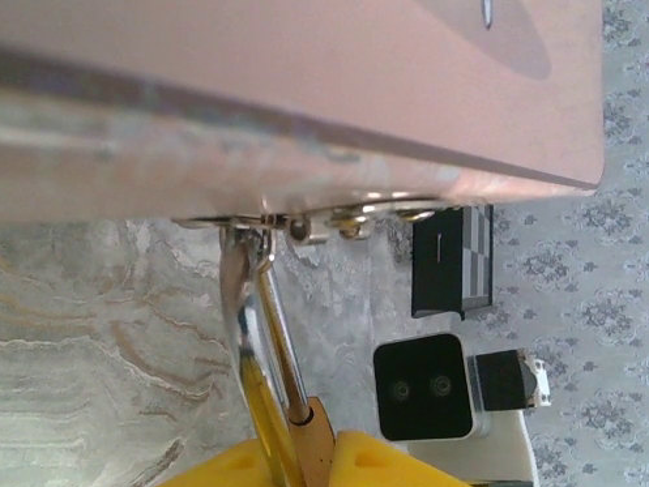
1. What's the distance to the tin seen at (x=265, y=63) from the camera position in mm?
~44mm
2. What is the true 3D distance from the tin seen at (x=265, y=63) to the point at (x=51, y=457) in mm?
~120mm
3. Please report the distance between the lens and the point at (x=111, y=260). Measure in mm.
~140mm
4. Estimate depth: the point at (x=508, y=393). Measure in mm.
~193mm
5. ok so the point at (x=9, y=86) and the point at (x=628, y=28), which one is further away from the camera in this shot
the point at (x=628, y=28)
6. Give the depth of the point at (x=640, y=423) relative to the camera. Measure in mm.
~570mm
